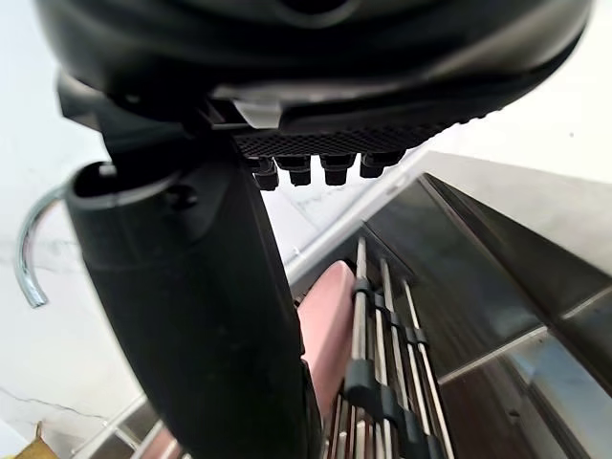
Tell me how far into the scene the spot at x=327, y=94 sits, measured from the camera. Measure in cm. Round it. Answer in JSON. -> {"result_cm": 5}
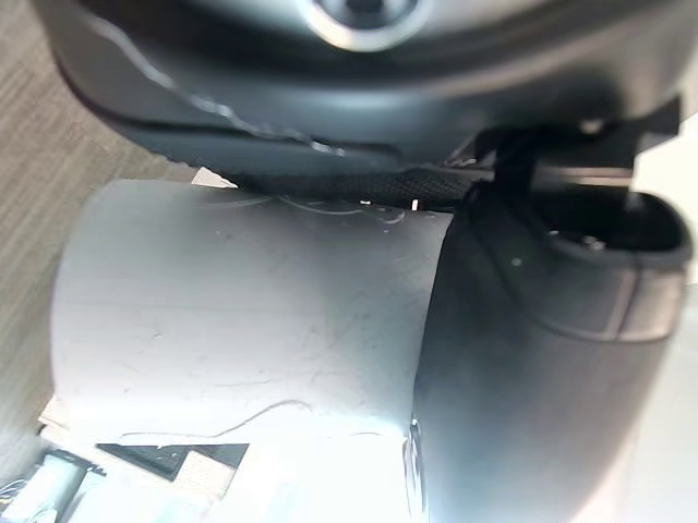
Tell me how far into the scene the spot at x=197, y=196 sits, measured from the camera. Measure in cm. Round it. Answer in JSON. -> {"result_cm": 8}
